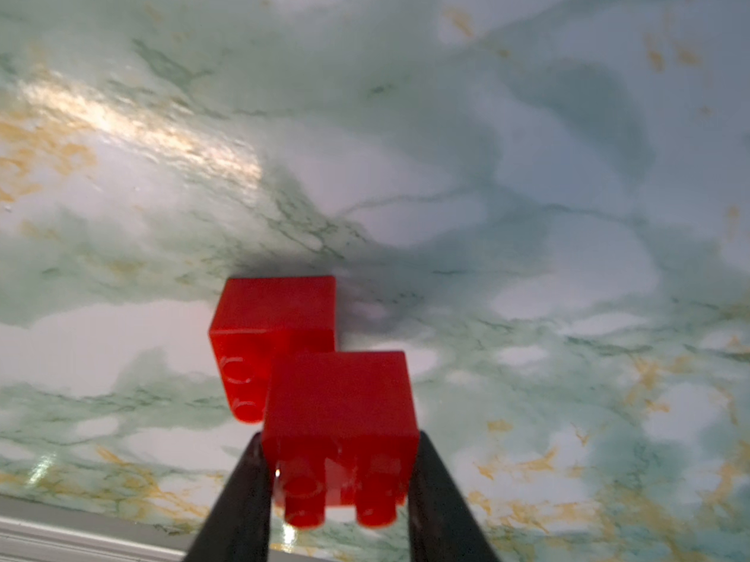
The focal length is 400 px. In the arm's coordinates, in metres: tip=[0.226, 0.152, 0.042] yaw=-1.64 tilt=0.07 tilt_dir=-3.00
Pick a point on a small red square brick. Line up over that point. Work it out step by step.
Small red square brick: at (339, 404)
Spot straight below the gripper: (328, 455)
Gap right in the picture ≈ 0.003 m
Gap up in the picture ≈ 0.019 m
Picture right, in the arm's axes = (cos(yaw), sin(yaw)) = (cos(-1.64), sin(-1.64)) = (-0.069, -0.998)
Picture up, in the arm's axes = (-sin(yaw), cos(yaw)) = (0.998, -0.069)
Move = gap right * picture right + gap up * picture up = 0.003 * (-0.069, -0.998) + 0.019 * (0.998, -0.069) = (0.019, -0.004) m
Goal = tip + move = (0.226, 0.152) + (0.019, -0.004) = (0.245, 0.148) m
Distance to move = sqrt(0.019^2 + (-0.004)^2) = 0.019 m
Lined up already (within 0.02 m)? 0.019 < 0.02, so yes
